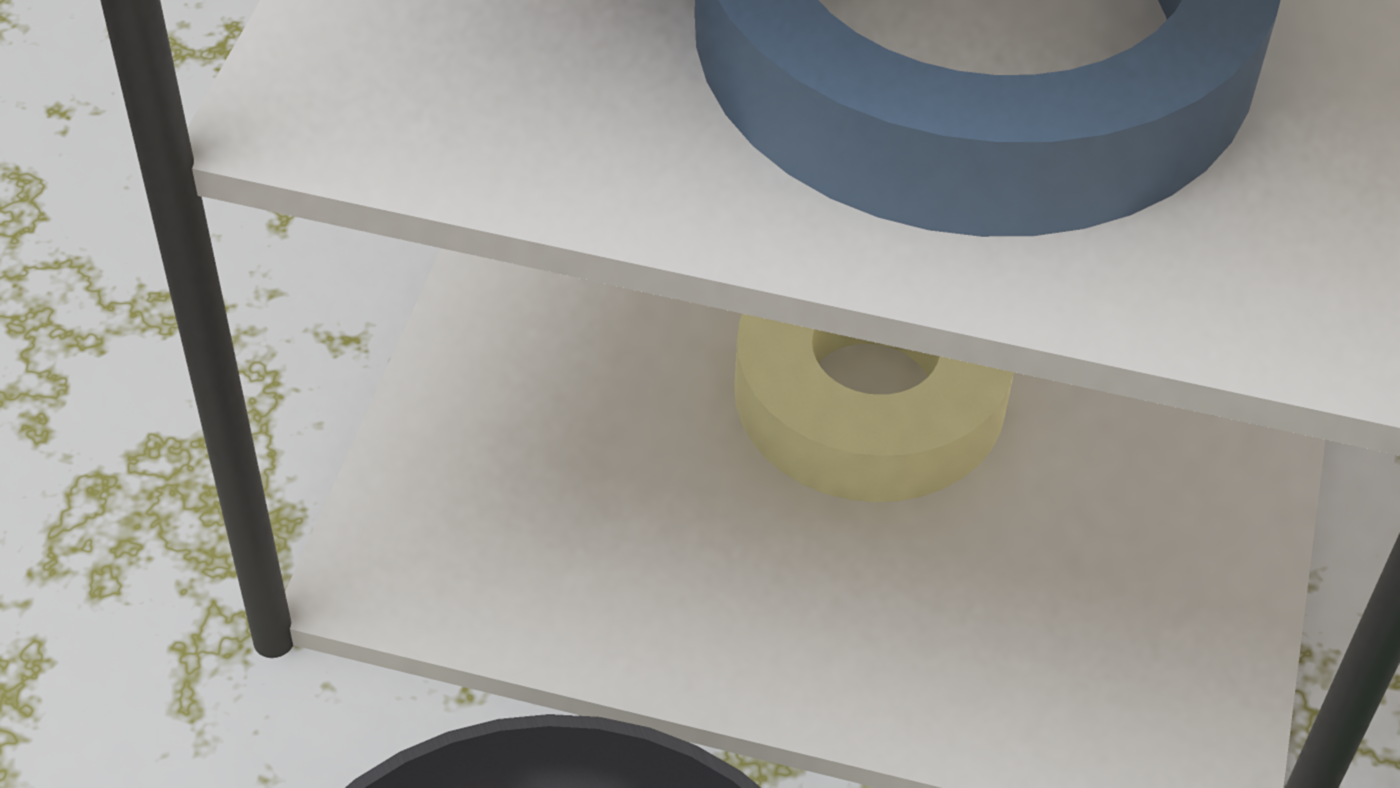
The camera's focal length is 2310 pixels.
Which is at less depth: the surface at x=702, y=517 or the surface at x=936, y=42? Format: JSON
Answer:
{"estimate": "surface at x=936, y=42"}
What distance is the surface at x=1352, y=67 from the camera at, in m? Format: JSON
Answer:
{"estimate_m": 0.445}
Tell me the distance from the viewpoint to the surface at x=318, y=71. [m] Format: JSON
Answer:
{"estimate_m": 0.438}
